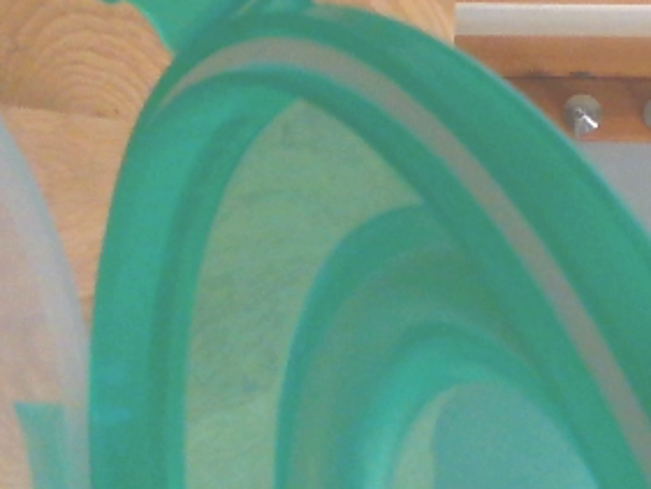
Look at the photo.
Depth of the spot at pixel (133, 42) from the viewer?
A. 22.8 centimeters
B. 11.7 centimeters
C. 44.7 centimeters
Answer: C
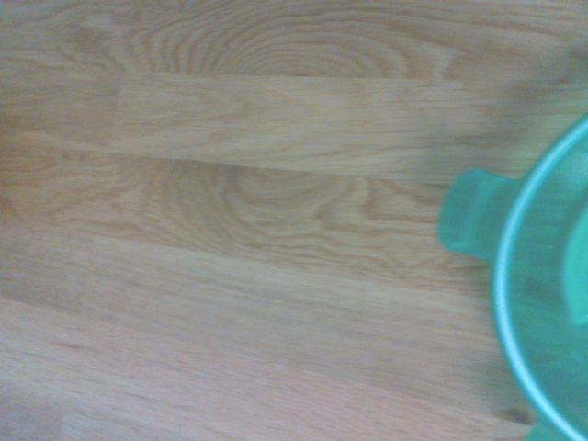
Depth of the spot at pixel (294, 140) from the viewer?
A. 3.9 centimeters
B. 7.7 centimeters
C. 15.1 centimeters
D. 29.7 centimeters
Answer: D
